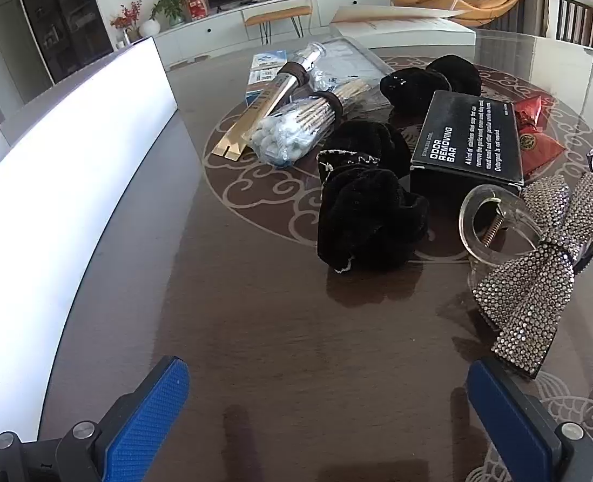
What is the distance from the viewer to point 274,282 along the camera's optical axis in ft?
0.542

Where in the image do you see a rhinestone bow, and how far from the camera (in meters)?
(532, 276), 0.095 meters

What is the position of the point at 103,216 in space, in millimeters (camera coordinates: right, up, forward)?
(-151, 21, 230)

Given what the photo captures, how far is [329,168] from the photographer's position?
17.0 centimetres

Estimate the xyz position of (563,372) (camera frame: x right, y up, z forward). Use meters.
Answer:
(0.114, -0.055, 0.101)

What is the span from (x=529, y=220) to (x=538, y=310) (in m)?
0.044

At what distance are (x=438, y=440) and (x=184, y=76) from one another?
576 mm

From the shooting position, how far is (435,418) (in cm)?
10.6

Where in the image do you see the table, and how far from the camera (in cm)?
(281, 349), 14.0 cm

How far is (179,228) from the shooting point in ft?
0.693

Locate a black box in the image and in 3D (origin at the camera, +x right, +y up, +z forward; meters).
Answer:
(467, 141), at (0.092, 0.057, 0.160)

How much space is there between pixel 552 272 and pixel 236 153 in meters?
0.226

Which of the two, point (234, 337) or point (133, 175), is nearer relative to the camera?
point (234, 337)

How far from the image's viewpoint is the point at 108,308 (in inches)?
6.97

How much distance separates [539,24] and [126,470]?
9.377ft

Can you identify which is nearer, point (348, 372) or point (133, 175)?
point (348, 372)

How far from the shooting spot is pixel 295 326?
14.6 centimetres

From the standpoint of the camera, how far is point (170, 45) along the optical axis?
7.856 feet

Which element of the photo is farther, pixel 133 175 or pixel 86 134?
pixel 133 175

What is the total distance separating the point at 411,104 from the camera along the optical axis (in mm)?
233
